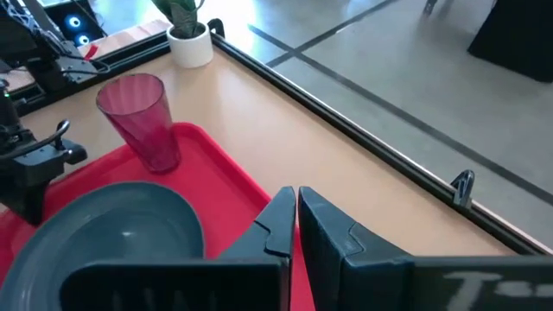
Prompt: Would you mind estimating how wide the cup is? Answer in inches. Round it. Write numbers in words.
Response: three inches

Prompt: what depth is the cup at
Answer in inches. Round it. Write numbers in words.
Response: sixteen inches

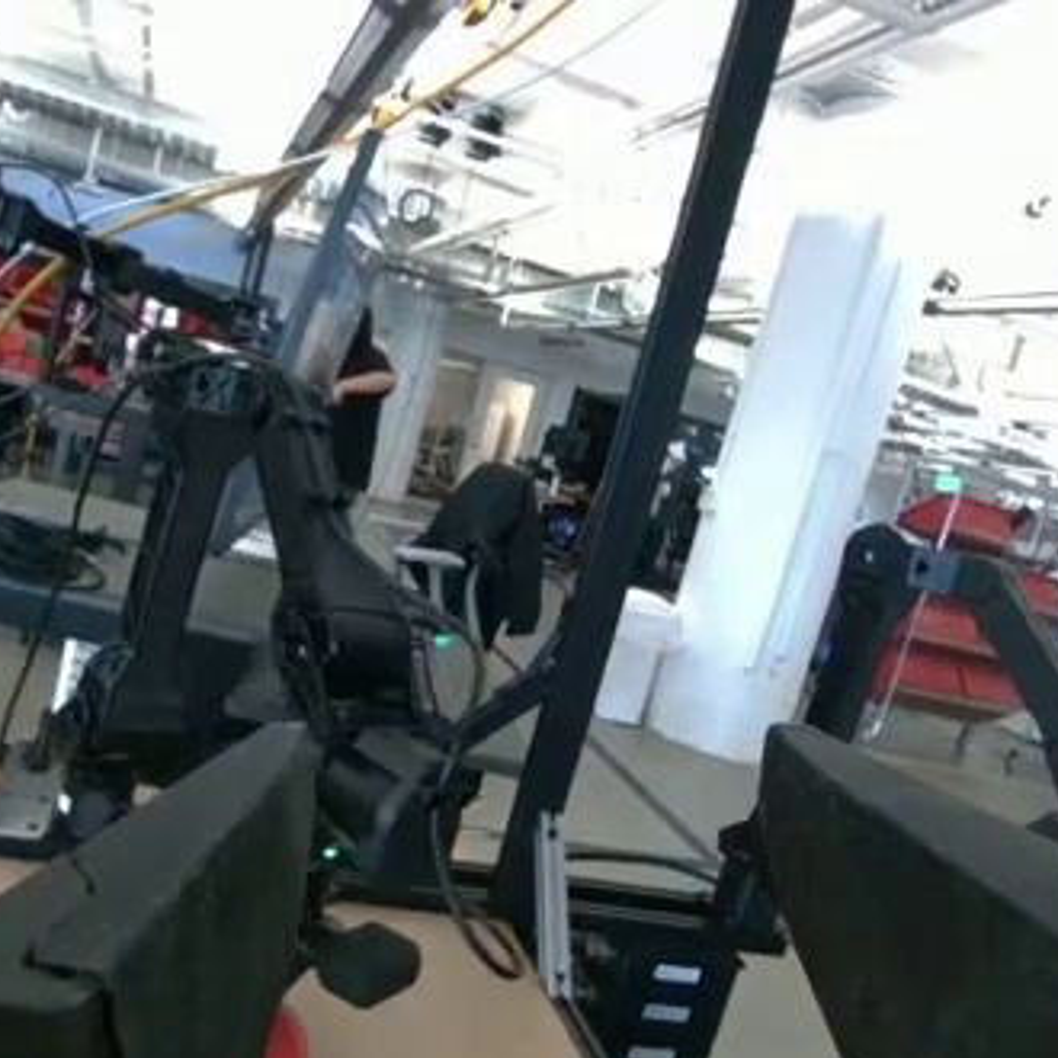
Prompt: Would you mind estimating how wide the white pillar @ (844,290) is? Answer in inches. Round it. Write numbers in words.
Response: twenty-three inches

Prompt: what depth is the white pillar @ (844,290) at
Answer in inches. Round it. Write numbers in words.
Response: one hundred sixty-one inches

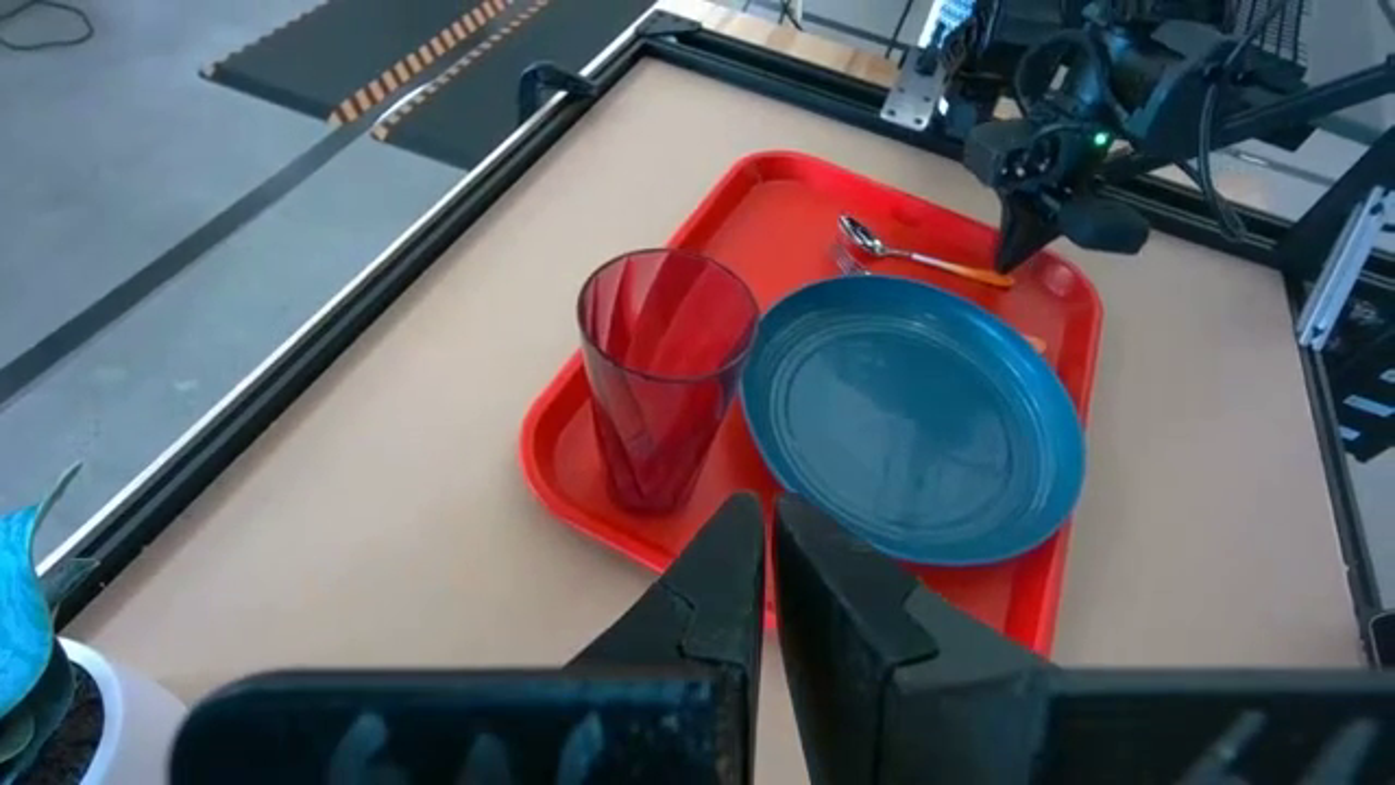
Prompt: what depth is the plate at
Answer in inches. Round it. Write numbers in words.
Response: twenty-one inches

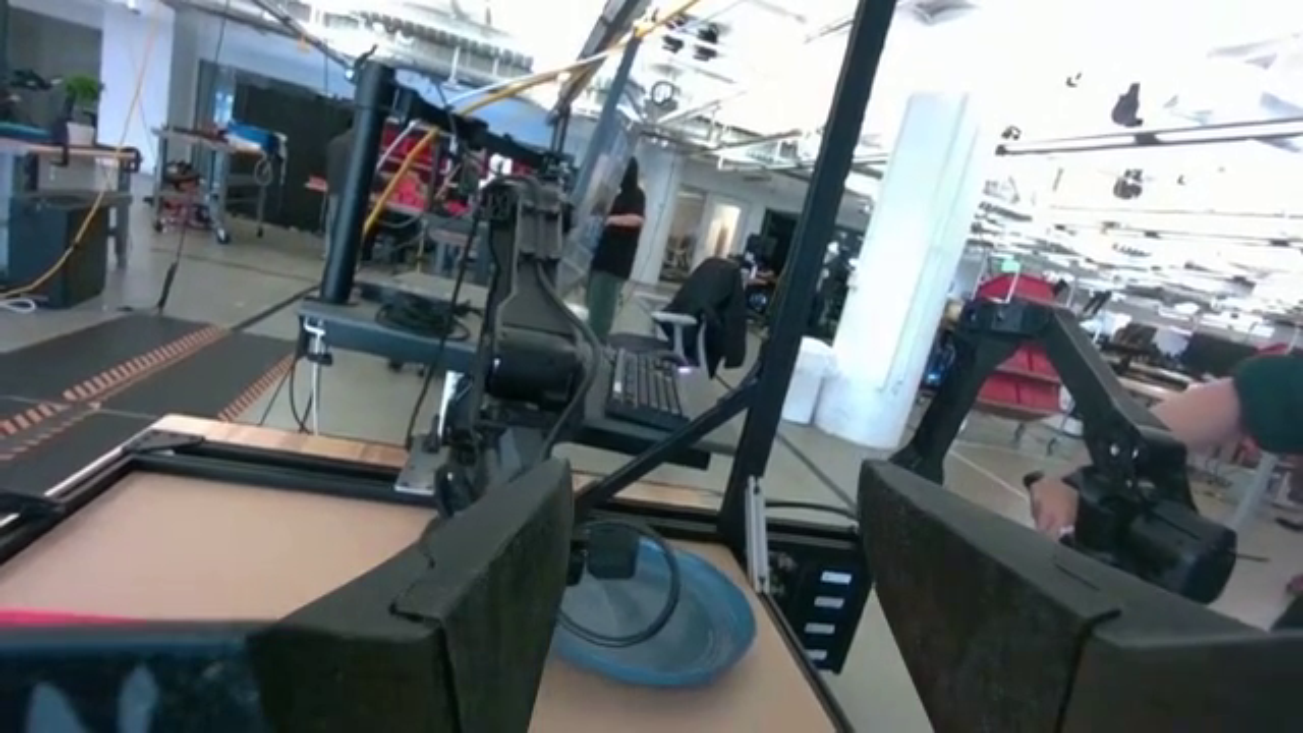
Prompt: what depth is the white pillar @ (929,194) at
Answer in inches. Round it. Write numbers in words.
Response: one hundred fifty-eight inches

